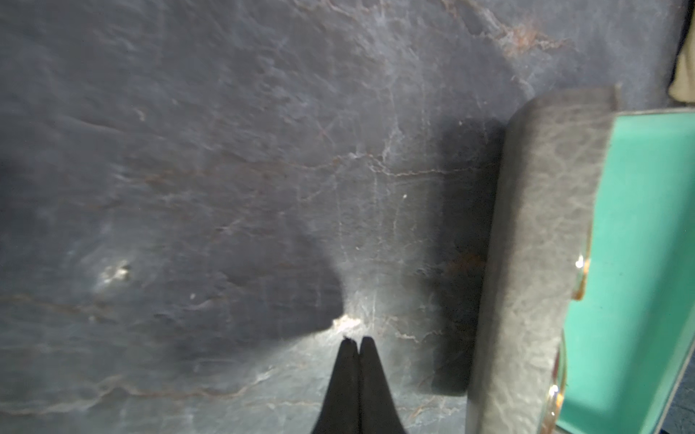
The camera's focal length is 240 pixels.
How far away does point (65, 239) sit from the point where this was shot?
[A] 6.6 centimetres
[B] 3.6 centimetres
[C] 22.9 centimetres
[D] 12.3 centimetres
A
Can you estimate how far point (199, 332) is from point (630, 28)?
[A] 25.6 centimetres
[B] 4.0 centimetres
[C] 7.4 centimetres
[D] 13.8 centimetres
A
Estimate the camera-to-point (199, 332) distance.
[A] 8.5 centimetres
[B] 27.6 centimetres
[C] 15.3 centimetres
A
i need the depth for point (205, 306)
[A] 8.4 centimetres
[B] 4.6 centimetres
A
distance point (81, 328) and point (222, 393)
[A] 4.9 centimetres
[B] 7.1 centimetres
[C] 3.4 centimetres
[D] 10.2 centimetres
A
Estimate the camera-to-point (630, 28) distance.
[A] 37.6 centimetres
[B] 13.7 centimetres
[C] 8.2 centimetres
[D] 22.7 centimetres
B
